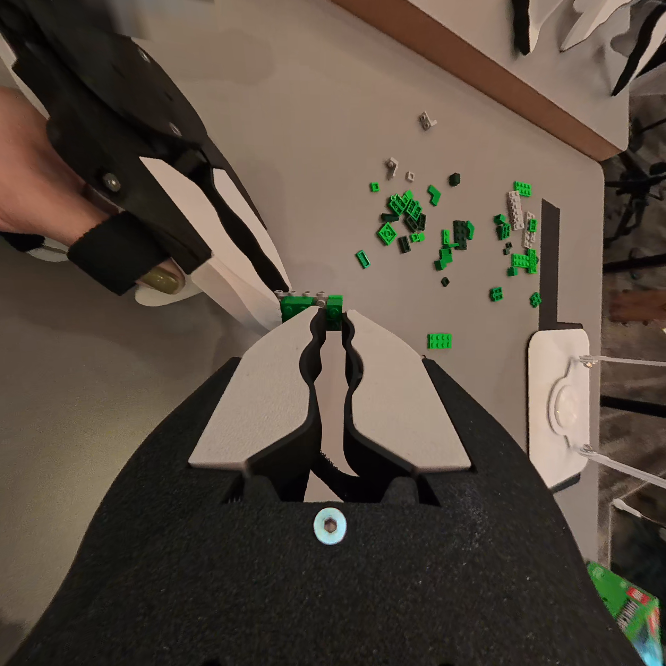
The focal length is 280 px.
larger camera distance point (163, 333) or point (271, 162): Point (271, 162)
more distant of point (35, 480) / point (665, 112): Point (665, 112)
point (665, 395) observed depth: 248.2 centimetres
point (434, 300) depth estimate: 30.5 centimetres
point (469, 404) camera distance: 7.8 centimetres
